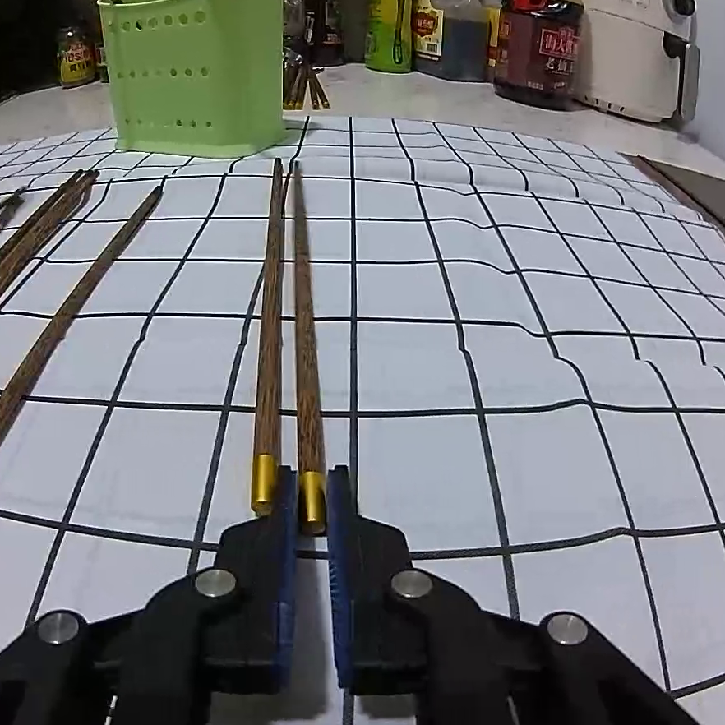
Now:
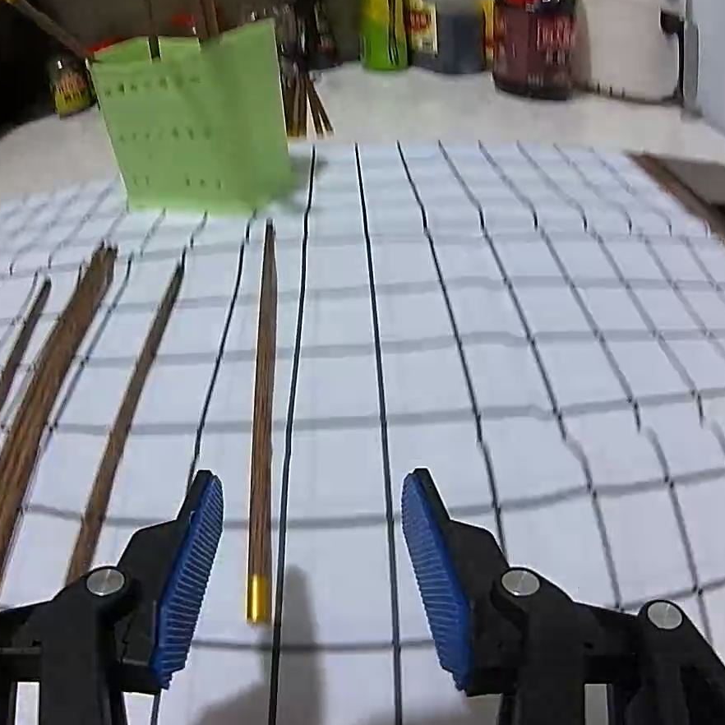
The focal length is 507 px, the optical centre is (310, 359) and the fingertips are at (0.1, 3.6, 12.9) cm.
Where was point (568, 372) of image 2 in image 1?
[559, 303]
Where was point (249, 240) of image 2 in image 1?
[232, 172]
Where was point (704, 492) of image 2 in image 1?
[712, 424]
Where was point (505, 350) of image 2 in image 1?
[491, 275]
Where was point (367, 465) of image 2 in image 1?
[332, 361]
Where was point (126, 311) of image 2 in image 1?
[95, 223]
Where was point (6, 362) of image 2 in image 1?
out of view
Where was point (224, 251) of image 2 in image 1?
[206, 178]
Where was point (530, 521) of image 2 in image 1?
[522, 426]
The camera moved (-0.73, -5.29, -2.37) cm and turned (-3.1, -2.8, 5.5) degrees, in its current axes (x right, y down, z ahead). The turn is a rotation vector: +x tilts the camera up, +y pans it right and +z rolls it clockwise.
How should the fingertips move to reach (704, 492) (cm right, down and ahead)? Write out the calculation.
Same point in image 1: (712, 424)
Lens distortion: too large to triangulate
Estimated depth ~ 16.0 cm
Right of the camera ~ 16.6 cm
Down from the camera ~ 5.6 cm
From the fingertips = (right, down, depth) - fingertips = (16.6, 5.6, 16.0) - (0.1, 3.6, 12.9) = (16.5, 2.0, 3.1) cm
Between the fingers? no
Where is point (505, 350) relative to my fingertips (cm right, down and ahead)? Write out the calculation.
Same point in image 1: (491, 275)
Lens distortion: small
Corrected for the turn = (491, 275) rotated by (3.1, 2.8, -5.5) degrees = (511, 226)
Disparity in y = 226 - 350 = -124 px
Pixels from centre = 226 - 359 = -133 px
Depth = (focal length * move down - pixels from centre * move ahead) / disparity = (507 * (-5.29) - (-133) * (-2.37)) / (-124) = (-2682.03 - 315.21) / (-124) = -2997.24 / (-124) = 24.2 cm
Right of the camera ~ 9.8 cm
Down from the camera ~ -0.4 cm
From the fingertips = (right, down, depth) - fingertips = (9.8, -0.4, 24.2) - (0.1, 3.6, 12.9) = (9.7, -4.0, 11.3) cm
Between the fingers? no
